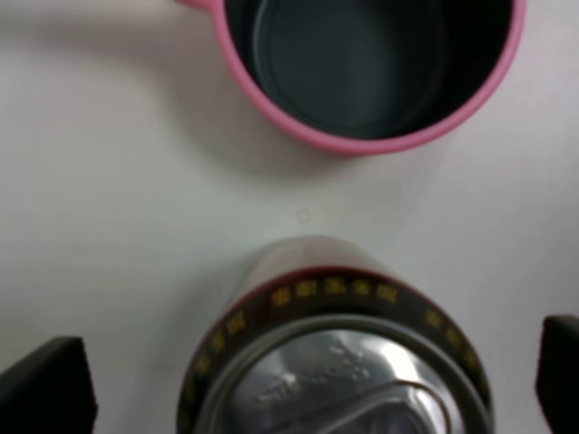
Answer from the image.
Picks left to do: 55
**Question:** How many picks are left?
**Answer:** 55 picks

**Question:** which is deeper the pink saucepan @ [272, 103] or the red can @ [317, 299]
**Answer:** The pink saucepan, it's more distant.

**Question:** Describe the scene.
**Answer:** A metal-topped can with yellow markings on a dark band sits on a pale surface. Near it is a round pink container with a dark inside, partly out of view. Dark gripper tips show at the left and right edges.

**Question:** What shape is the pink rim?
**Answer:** Round, like a circle.

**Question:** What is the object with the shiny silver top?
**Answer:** It is a drink can.

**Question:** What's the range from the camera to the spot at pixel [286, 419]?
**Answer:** The spot at pixel [286, 419] sits about 101 mm away.

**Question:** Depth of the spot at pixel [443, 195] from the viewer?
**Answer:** 216 mm, roughly.

